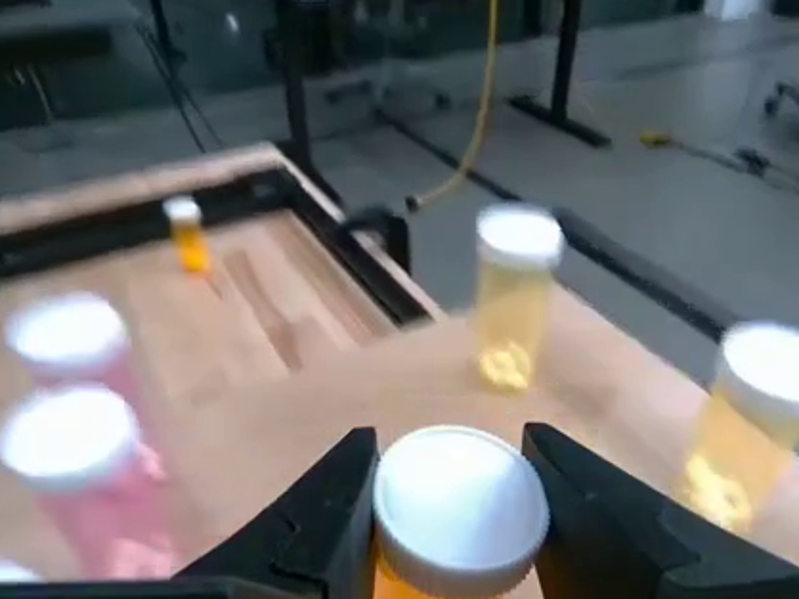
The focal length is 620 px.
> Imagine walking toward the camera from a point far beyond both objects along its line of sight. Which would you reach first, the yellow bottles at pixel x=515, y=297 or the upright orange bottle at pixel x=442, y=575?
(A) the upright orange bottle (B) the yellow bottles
B
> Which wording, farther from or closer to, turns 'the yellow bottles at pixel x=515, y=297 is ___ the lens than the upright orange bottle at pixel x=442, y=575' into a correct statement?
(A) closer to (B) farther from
B
